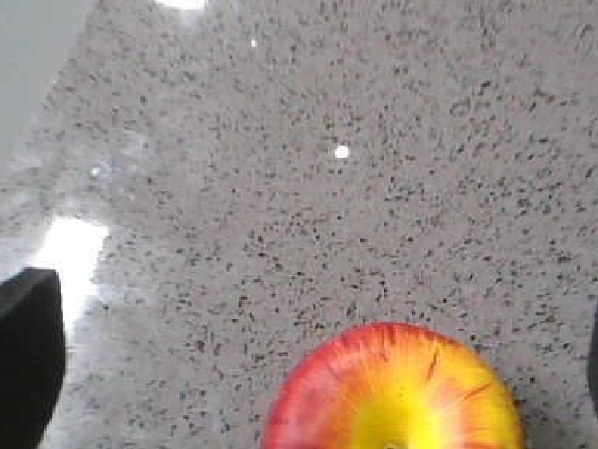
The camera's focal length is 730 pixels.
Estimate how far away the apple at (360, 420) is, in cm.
18.7
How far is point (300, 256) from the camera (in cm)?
27.3
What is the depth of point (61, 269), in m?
0.274
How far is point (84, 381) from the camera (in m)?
0.253
